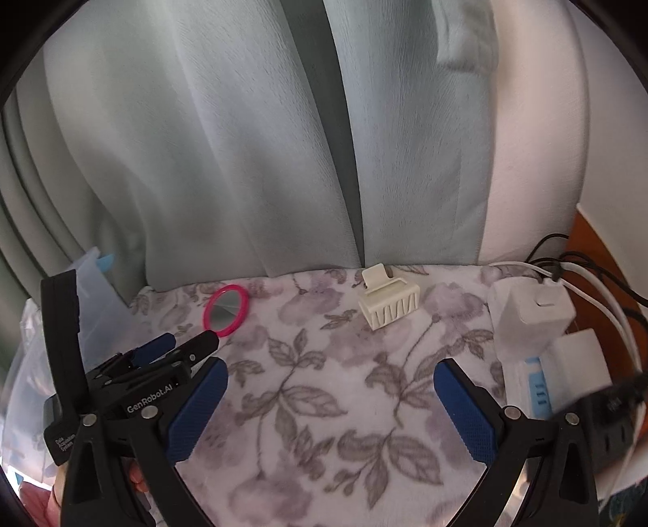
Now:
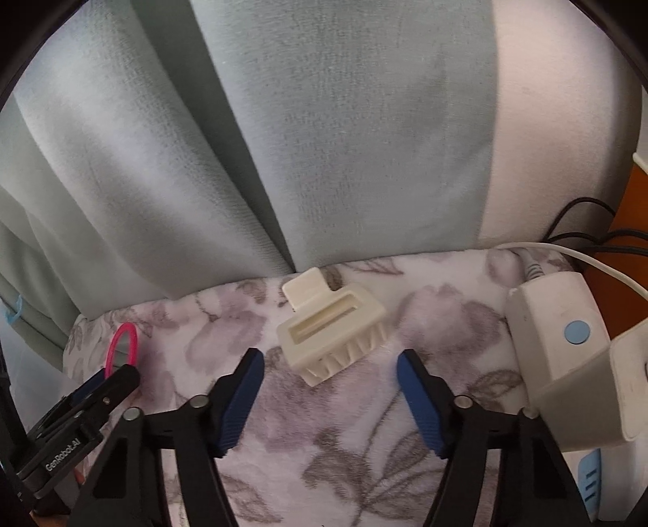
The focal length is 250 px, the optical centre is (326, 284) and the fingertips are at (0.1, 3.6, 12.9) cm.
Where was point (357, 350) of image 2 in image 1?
[401, 310]
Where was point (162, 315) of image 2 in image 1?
[258, 287]
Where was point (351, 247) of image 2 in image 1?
[400, 256]
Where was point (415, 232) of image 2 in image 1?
[437, 251]
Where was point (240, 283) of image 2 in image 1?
[327, 270]
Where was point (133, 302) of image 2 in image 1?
[225, 278]
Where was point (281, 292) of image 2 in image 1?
[357, 276]
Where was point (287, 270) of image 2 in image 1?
[360, 266]
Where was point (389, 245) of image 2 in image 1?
[422, 258]
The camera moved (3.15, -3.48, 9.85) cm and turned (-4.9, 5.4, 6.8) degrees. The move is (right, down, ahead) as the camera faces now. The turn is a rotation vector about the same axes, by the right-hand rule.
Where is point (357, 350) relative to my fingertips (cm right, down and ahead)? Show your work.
Same point in image 1: (401, 310)
Lens distortion: small
Corrected for the turn = (401, 310) rotated by (4.9, -5.4, -6.8) degrees = (377, 281)
Shift in y = 281 − 350 = -69 px
Pixels from centre = 281 − 284 = -3 px
Depth = (focal length × move down − pixels from centre × move ahead) ÷ shift = (250 × (-3.48) − (-3) × 9.85) ÷ (-69) = (-870 − (-29.55)) ÷ (-69) = -840.45 ÷ (-69) = 12.2 cm
Right of the camera = (x − centre x) × depth ÷ focal length = (357 − 326) × 12.2 ÷ 250 = 1.5 cm
Down from the camera = (y − centre y) × depth ÷ focal length = (350 − 284) × 12.2 ÷ 250 = 3.2 cm
Offset = (right, down, depth) − fingertips = (1.5, 3.2, 12.2) − (0.1, 3.6, 12.9) = (1.4, -0.4, -0.7) cm
If I closed now, would that point be between the fingertips? yes
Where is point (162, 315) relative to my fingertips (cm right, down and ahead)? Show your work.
Same point in image 1: (258, 287)
Lens distortion: too large to triangulate
Estimated depth ≈ 17.4 cm
Right of the camera ≈ -13.7 cm
Down from the camera ≈ 2.6 cm
Offset = (right, down, depth) − fingertips = (-13.7, 2.6, 17.4) − (0.1, 3.6, 12.9) = (-13.8, -1.0, 4.5) cm
If I closed now, would that point be between the fingertips? no
